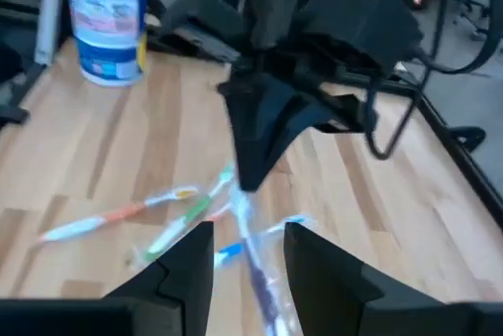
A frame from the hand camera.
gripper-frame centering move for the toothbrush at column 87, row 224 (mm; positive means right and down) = [-157, 116]
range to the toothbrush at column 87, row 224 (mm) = 356
